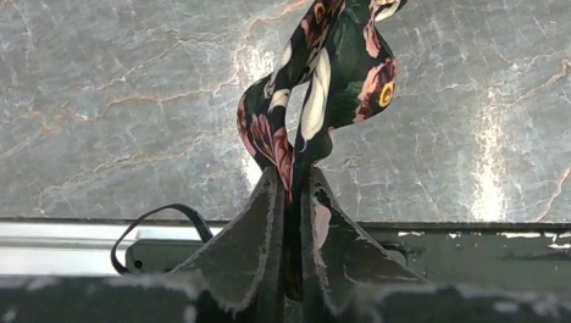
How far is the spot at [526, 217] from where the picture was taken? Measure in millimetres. around 368 mm
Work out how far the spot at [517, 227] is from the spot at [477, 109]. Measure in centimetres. around 9.1 cm
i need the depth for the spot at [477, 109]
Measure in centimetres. around 35.8 cm
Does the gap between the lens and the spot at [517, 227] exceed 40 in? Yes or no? no
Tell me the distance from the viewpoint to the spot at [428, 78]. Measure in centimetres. around 35.7 cm
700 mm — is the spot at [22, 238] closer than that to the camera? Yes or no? yes
